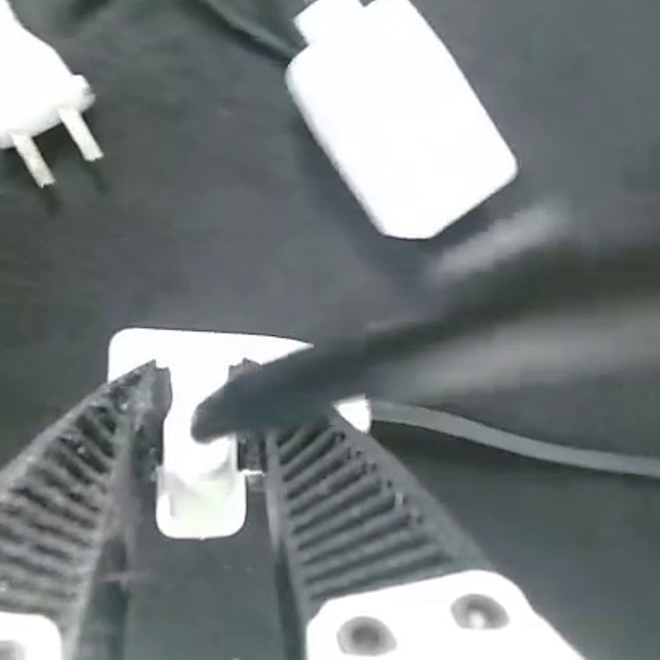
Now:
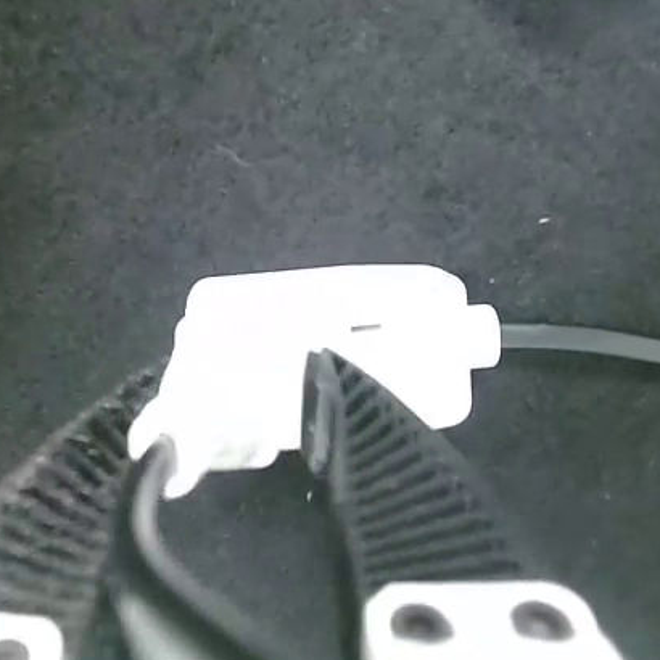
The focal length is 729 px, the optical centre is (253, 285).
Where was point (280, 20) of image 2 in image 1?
[208, 267]
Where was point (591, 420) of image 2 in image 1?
hidden
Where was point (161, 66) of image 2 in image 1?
[116, 299]
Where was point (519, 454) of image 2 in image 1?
hidden
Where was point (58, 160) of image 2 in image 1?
[29, 369]
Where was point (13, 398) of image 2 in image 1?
out of view
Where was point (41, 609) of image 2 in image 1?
on the gripper
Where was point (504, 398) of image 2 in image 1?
hidden
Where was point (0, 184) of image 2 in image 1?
out of view
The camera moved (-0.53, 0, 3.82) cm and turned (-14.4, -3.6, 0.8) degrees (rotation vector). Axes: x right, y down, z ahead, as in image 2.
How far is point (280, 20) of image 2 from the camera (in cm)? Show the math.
In image 1: (208, 267)
Lens distortion: small
With the camera's turn undone = (208, 267) rotated by (14.4, 3.6, -0.8) degrees = (252, 79)
Parallax in y = 79 - 20 = 59 px
Pixels from centre = 79 - 285 = -206 px
Depth = (focal length × move down - pixels from centre × move ahead) / parallax = (729 × 0 - (-206) × 3.82) / 59 = (0 - (-786.92)) / 59 = 786.92 / 59 = 13.3 cm
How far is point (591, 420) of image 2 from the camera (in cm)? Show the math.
In image 1: hidden, so can't triangulate
Depth ≈ 14.6 cm
